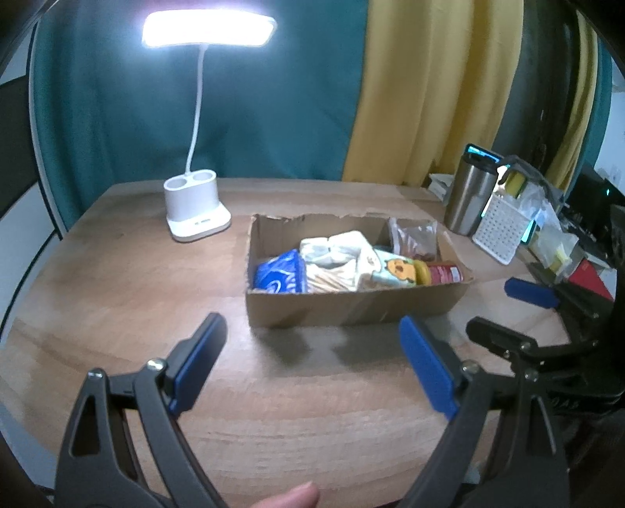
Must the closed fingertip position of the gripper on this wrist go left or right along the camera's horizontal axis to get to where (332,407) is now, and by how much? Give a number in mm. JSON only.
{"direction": "right", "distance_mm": 20}

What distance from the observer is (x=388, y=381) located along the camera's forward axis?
20.6cm

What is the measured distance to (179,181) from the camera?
33.3 cm

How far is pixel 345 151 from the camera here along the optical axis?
50.4cm

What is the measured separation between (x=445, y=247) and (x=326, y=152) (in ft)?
1.107

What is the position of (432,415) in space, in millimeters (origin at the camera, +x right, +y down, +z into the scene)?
(121, 161, 175)

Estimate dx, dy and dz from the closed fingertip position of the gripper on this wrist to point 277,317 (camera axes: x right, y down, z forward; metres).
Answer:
(-0.032, 0.027, 0.094)

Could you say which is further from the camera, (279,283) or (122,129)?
(122,129)

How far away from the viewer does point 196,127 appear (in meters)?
0.294

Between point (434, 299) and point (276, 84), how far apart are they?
44.7 centimetres

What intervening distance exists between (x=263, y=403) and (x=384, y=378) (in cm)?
12.0

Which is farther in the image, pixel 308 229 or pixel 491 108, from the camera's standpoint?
pixel 491 108

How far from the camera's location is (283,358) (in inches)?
8.58

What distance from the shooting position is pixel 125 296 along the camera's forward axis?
0.775 feet

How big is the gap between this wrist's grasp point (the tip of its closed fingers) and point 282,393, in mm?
113

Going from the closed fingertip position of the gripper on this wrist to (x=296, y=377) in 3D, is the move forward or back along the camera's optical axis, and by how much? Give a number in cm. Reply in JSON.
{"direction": "forward", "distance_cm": 7.4}

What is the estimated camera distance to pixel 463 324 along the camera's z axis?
0.859 feet

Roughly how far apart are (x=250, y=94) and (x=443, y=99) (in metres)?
0.453

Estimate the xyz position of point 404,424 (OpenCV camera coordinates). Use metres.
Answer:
(0.088, 0.161, 0.169)

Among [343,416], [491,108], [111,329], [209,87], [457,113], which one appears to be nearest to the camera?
[343,416]

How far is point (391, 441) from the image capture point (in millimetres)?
157

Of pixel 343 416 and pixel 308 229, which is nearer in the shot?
pixel 343 416

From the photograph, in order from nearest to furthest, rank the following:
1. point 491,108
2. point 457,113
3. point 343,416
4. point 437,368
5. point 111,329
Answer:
1. point 437,368
2. point 343,416
3. point 111,329
4. point 491,108
5. point 457,113

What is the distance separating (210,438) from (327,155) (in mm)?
538

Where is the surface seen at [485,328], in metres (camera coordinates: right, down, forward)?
(0.111, 0.048, 0.117)

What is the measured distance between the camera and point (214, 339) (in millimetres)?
96

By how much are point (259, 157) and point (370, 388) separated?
477mm
